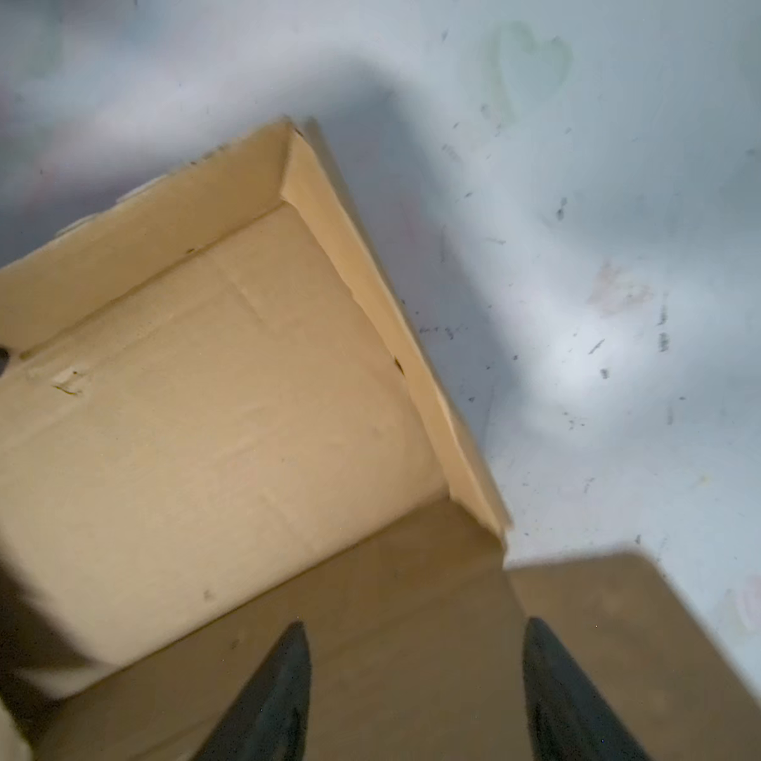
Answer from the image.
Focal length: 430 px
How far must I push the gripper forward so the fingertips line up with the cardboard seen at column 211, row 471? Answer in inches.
5
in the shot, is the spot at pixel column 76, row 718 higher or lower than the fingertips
lower
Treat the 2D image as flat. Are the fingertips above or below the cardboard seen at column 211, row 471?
below
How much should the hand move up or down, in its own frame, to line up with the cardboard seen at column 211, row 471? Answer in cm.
down: 4
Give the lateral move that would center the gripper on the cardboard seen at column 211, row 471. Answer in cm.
left: 10
